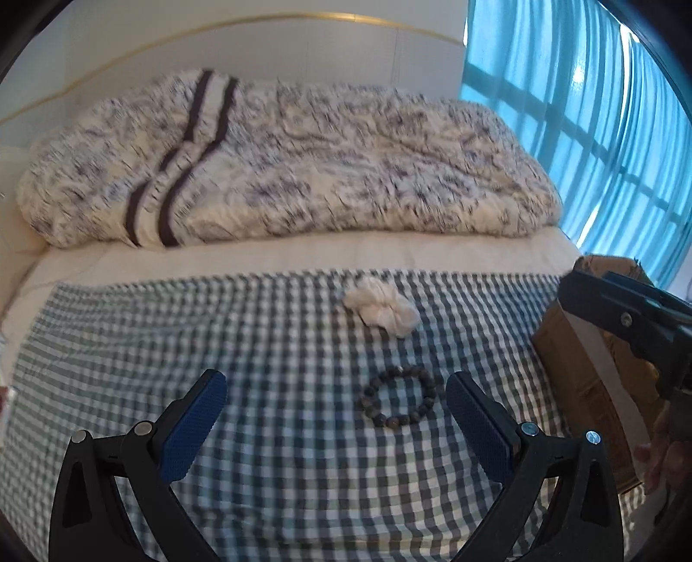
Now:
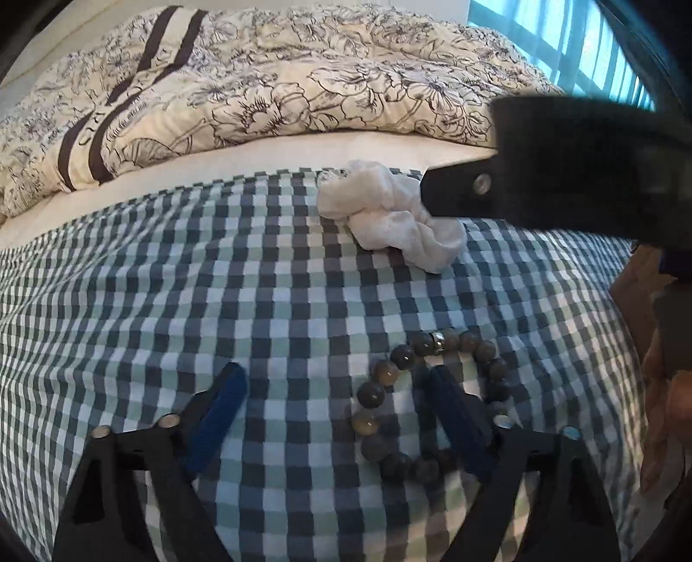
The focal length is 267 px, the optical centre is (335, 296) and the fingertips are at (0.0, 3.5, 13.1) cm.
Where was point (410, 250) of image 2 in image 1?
[389, 327]
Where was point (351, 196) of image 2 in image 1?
[362, 299]
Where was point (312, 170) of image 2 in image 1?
[338, 273]
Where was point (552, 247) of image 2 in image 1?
[482, 315]
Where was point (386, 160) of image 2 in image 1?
[383, 261]
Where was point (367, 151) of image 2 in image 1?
[371, 253]
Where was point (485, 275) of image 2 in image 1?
[429, 337]
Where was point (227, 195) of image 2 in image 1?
[288, 287]
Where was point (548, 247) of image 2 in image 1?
[478, 316]
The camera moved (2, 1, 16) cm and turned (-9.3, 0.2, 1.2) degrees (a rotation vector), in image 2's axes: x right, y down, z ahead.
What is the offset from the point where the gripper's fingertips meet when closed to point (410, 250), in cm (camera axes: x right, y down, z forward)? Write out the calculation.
In image 1: (389, 327)
Lens distortion: too large to triangulate
Estimated depth ≈ 14.0 cm
Right of the camera ≈ 4.1 cm
Down from the camera ≈ -2.5 cm
From the fingertips = (right, down, depth) - fingertips = (4.1, -2.5, 14.0) - (0.0, 3.5, 13.1) = (4.1, -6.0, 0.9) cm
Would the fingertips close on that exact spot? no
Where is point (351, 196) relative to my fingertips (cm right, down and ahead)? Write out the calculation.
In image 1: (362, 299)
Lens distortion: small
With the camera's turn undone = (362, 299) rotated by (9.3, -0.2, -1.2) degrees = (361, 255)
Disparity in y = 255 - 196 = 59 px
Pixels from centre = 255 - 296 = -41 px
Depth = (focal length * move down - pixels from centre * move ahead) / disparity = (267 * 1 - (-41) * 16) / 59 = (267 - (-656)) / 59 = 923 / 59 = 15.6 cm
Right of the camera ≈ 1.0 cm
Down from the camera ≈ -6.2 cm
From the fingertips = (right, down, depth) - fingertips = (1.0, -6.2, 15.6) - (0.0, 3.5, 13.1) = (1.0, -9.7, 2.5) cm
Would the fingertips close on that exact spot? no
